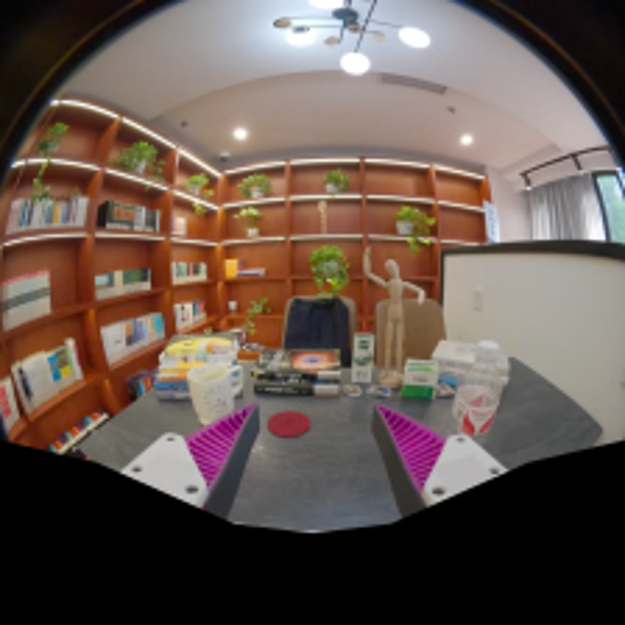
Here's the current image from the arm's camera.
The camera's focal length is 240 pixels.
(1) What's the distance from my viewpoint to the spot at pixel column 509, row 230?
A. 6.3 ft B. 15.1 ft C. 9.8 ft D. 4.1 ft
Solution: A.
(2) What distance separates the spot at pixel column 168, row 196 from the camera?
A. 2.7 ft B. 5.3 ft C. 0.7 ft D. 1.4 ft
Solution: B.
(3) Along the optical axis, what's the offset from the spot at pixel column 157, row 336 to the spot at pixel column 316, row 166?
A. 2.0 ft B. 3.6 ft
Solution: A.
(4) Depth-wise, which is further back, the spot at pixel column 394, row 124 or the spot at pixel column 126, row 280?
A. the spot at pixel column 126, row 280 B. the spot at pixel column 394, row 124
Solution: B.
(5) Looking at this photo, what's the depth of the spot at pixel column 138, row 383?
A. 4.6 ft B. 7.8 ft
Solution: A.
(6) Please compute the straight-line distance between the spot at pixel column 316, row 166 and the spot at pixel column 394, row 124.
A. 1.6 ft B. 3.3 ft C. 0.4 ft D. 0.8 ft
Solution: B.
